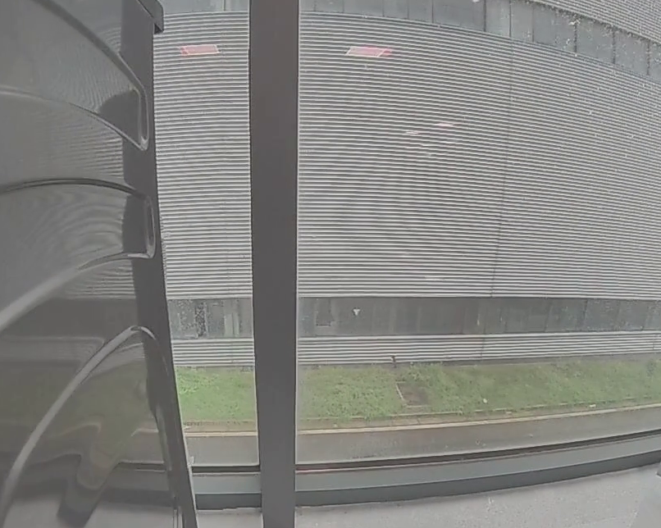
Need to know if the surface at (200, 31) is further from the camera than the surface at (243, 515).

No

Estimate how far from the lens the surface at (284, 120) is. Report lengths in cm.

59.4

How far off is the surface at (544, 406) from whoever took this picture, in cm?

95.3

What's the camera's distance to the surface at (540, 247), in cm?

86.0

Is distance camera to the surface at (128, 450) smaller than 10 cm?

No

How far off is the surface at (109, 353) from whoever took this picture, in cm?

22.7

